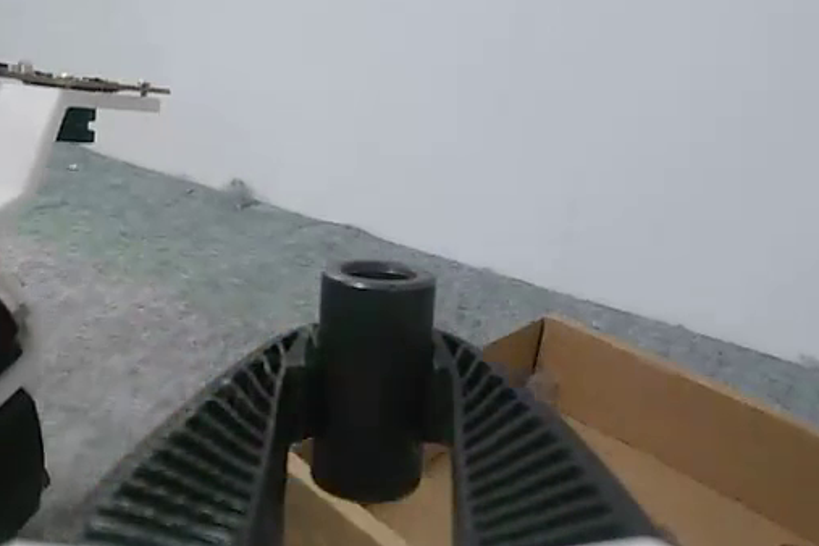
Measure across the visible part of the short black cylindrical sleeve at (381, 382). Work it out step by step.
True size ≈ 1.9 cm
Edge pixels: (314, 382), (432, 382)
Size in pixels = 432 - 314 = 118 px
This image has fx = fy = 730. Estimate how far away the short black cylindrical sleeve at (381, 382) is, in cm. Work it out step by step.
Depth = focal length · true size / size in pixels = 730 · 1.9 / 118 = 11.8 cm
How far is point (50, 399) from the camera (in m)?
0.316
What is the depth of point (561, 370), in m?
0.331
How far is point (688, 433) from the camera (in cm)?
29.7
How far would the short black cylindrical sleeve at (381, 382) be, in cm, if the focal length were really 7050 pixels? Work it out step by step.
Depth = focal length · true size / size in pixels = 7050 · 1.9 / 118 = 113.5 cm
